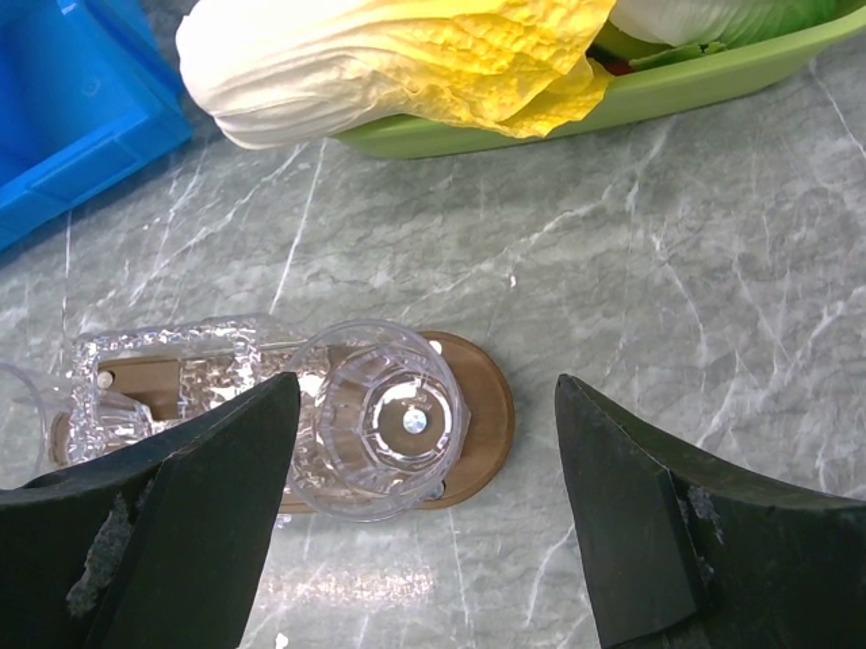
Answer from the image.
[INFO] tool tip to the green vegetable tray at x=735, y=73: 251 millimeters.
